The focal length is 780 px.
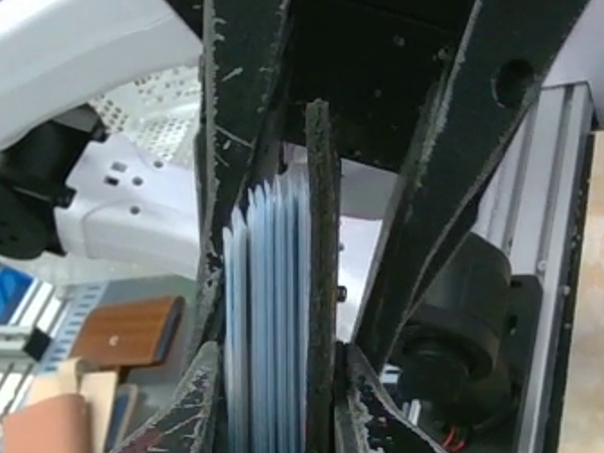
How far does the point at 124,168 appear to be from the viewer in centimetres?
43.7

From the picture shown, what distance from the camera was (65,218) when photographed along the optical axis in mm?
418

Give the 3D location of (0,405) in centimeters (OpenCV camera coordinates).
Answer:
(-29.8, 17.7, 76.5)

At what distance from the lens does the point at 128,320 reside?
0.725m

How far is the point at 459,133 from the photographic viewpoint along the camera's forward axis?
151mm

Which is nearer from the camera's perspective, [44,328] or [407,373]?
[407,373]

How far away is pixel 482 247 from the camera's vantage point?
0.465 meters

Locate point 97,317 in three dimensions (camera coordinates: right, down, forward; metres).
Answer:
(-0.196, 0.088, 0.749)

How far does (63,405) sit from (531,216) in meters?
0.412

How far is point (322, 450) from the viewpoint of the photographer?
107 mm

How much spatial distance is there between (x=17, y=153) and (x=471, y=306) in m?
0.261

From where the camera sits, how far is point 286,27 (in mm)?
148

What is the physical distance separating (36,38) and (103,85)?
33mm

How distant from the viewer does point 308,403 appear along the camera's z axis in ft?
0.357

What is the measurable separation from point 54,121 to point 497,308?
273mm

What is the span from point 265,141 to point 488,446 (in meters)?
0.405

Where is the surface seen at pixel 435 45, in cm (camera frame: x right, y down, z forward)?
(2.7, -3.7, 16.0)

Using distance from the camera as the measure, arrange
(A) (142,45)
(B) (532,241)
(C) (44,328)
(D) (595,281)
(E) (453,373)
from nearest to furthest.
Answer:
(A) (142,45)
(E) (453,373)
(D) (595,281)
(B) (532,241)
(C) (44,328)

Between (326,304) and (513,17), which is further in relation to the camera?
(513,17)

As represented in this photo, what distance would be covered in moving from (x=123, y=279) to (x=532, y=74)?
0.693m

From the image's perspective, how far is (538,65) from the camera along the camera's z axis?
0.478ft

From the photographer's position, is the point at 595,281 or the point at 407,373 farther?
the point at 595,281

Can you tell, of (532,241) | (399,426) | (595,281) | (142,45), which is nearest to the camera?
(399,426)
